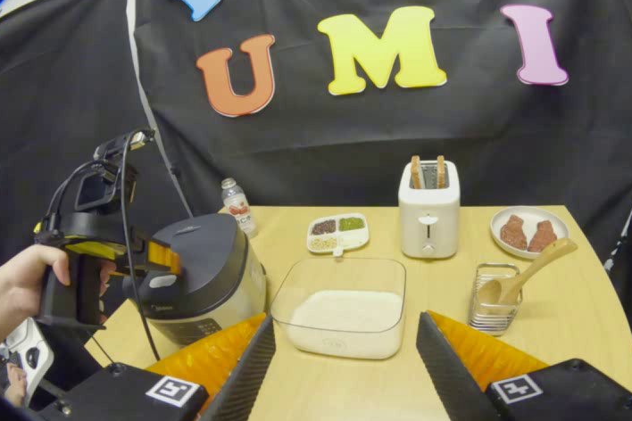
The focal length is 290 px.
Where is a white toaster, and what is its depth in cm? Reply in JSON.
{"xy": [429, 205], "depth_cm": 54.5}
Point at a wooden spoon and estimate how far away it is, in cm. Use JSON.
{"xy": [501, 288], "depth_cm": 38.0}
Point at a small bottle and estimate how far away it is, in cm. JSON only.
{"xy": [235, 201], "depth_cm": 76.9}
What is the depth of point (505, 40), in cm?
60.4
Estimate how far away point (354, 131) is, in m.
0.878
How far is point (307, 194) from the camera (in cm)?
101.9
